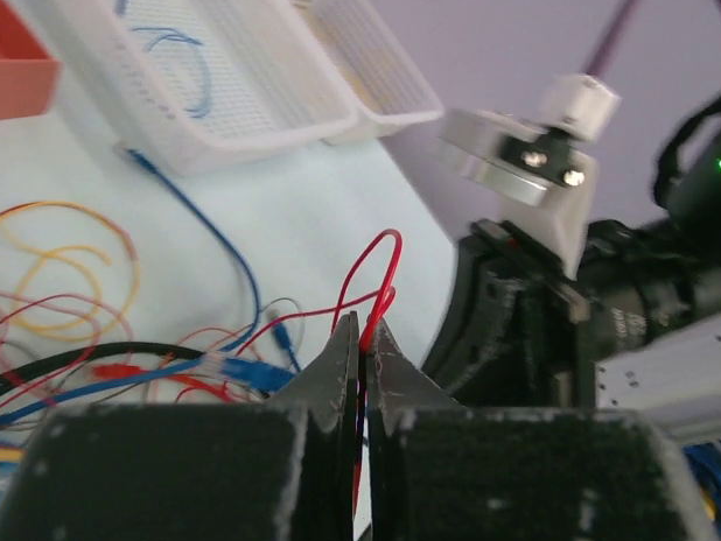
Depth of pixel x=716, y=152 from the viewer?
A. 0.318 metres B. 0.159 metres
B
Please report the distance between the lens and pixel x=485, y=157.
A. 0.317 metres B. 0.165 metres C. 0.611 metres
B
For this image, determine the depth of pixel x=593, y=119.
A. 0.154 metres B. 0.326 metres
A
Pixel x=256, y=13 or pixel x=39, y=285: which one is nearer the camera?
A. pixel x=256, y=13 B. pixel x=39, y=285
B
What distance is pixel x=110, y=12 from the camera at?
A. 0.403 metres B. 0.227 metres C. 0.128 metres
A
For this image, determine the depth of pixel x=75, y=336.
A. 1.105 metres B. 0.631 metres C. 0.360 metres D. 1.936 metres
C
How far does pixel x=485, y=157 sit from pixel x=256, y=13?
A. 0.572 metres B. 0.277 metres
A
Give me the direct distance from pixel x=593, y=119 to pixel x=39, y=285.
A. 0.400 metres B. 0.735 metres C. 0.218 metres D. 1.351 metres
A
